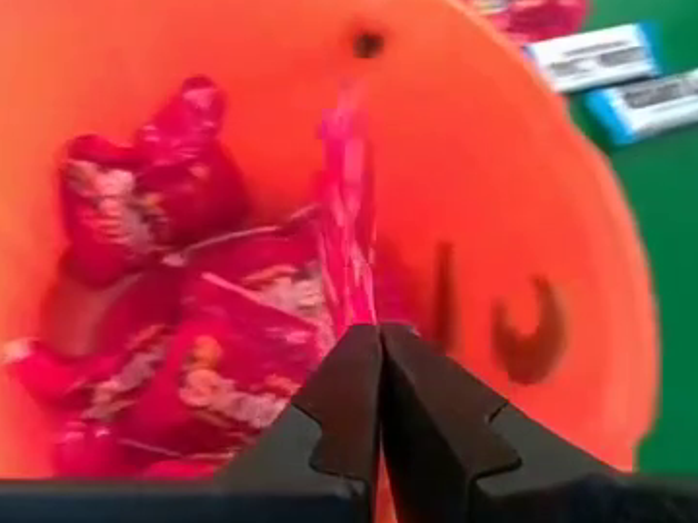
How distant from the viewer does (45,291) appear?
0.728 feet

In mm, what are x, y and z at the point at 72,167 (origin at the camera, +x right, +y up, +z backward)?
(-82, 28, -182)

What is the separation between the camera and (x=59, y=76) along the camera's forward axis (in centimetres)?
15.9

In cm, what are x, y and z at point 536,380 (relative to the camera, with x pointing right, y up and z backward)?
(5.1, -3.3, -17.6)

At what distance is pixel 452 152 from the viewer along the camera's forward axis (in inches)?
7.38

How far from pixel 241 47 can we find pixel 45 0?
0.059 metres

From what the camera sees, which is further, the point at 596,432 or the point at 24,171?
the point at 24,171

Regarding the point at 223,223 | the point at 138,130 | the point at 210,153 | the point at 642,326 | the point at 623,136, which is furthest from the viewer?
the point at 623,136

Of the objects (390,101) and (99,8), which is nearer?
(99,8)

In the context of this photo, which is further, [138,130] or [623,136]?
[623,136]

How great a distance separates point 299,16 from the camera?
172 millimetres

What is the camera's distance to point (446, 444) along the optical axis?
0.220 feet

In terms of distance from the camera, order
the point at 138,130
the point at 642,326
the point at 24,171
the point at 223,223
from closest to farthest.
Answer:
the point at 642,326, the point at 24,171, the point at 138,130, the point at 223,223

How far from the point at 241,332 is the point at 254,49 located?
0.089 metres

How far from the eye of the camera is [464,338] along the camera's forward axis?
211 mm

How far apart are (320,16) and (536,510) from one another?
0.153 m

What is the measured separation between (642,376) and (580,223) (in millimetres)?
39

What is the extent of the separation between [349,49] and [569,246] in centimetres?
8.2

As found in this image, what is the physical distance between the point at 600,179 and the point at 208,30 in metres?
0.113

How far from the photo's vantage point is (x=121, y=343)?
21.7 cm

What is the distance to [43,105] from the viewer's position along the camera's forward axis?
162 millimetres

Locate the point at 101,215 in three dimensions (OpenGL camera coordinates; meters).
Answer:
(-0.079, 0.015, -0.198)

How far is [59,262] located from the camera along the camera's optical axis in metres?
0.223
